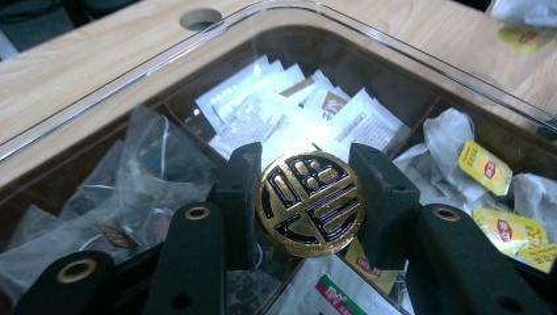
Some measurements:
Q: I need the actual distance from the spot at pixel <137, 202> to the round black-and-gold knob @ <310, 202>, not the on-screen one. Give it in cm. Leave out the unit.
A: 9.5
Q: I need the actual distance from the spot at pixel <526, 172> to the spot at pixel <246, 247>, not the on-screen one. Give it in cm. Leave out the unit.
A: 18.7
Q: I need the actual distance from the spot at pixel <436, 177> to the spot at pixel <206, 267>, not the on-screen one. Give it in cm. Leave out the unit.
A: 16.2
Q: I need the actual distance from the spot at pixel <424, 285> to the spot at pixel <480, 72>, not the on-screen one. Give it in cm. Leave out the unit.
A: 29.8
